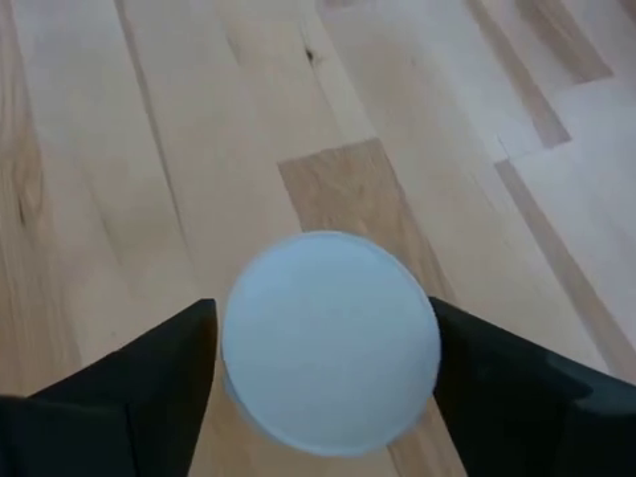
**The loose pill bottle at (327, 341) — depth (meters)?**
~0.086 m

**Pixel (322, 245) or pixel (219, 82), farther from camera?**
pixel (219, 82)

**what depth is pixel (304, 382) at
(Unit: meters)**
~0.083 m

**What is the true 3D distance from pixel (358, 350) to pixel (304, 382) (meters)?**
~0.013 m

**How far are pixel (273, 357) and the loose pill bottle at (327, 341) from each other (meters)?**
~0.011 m

**how far apart pixel (543, 437) and pixel (219, 82)
(Unit: meters)**
~0.172 m

**How far off is pixel (273, 357) from whoever took this picture (meters)?**
~0.083 m

**Determine whether pixel (358, 350) is positioned farther from the camera than pixel (225, 105).**
no

